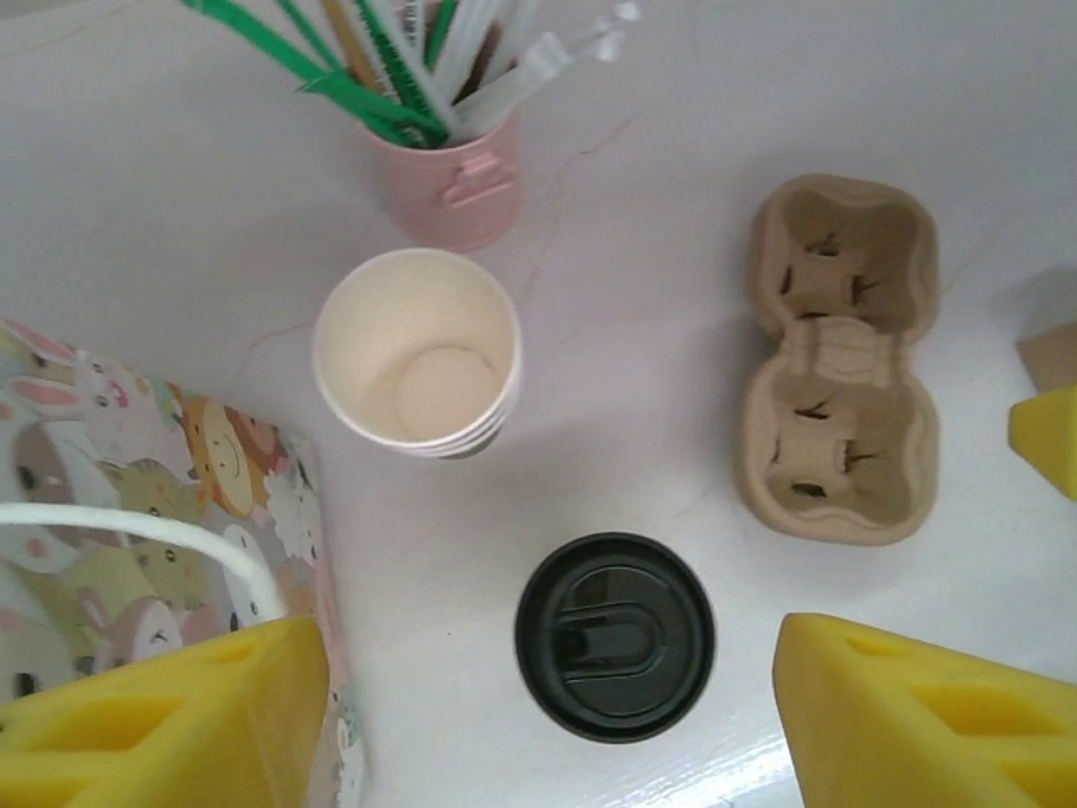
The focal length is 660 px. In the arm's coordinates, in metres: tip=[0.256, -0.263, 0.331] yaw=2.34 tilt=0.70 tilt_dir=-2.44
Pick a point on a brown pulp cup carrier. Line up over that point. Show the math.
Brown pulp cup carrier: pixel (838, 436)
Going straight down, the gripper lands at: (525, 596)
Gap right in the image ≈ 0.192 m
Gap up in the image ≈ 0.087 m
Image right, in the arm's axes = (cos(yaw), sin(yaw)) = (cos(2.34), sin(2.34)) = (-0.696, 0.718)
Image up, in the arm's axes = (-sin(yaw), cos(yaw)) = (-0.718, -0.696)
Move = gap right × image right + gap up × image up = 0.192 × (-0.696, 0.718) + 0.087 × (-0.718, -0.696) = (-0.196, 0.077) m
Goal = tip + move = (0.256, -0.263) + (-0.196, 0.077) = (0.060, -0.186) m
Length of the move = √((-0.196)² + 0.077²) = 0.211 m
Already lined up (within 0.02 m)? 0.211 ≥ 0.02, so no
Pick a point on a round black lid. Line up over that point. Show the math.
Round black lid: pixel (615, 627)
Going straight down, the gripper lands at: (525, 596)
Gap right in the image ≈ 0.038 m
Gap up in the image ≈ -0.013 m
Image right, in the arm's axes = (cos(yaw), sin(yaw)) = (cos(2.34), sin(2.34)) = (-0.696, 0.718)
Image up, in the arm's axes = (-sin(yaw), cos(yaw)) = (-0.718, -0.696)
Move = gap right × image right + gap up × image up = 0.038 × (-0.696, 0.718) + (-0.013) × (-0.718, -0.696) = (-0.017, 0.036) m
Goal = tip + move = (0.256, -0.263) + (-0.017, 0.036) = (0.239, -0.227) m
Length of the move = √((-0.017)² + 0.036²) = 0.040 m
Already lined up (within 0.02 m)? 0.040 ≥ 0.02, so no
